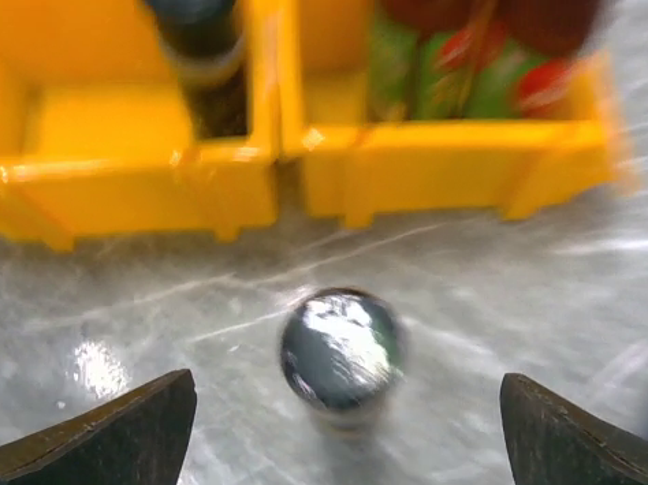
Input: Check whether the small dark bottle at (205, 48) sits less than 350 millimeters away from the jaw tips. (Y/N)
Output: Y.
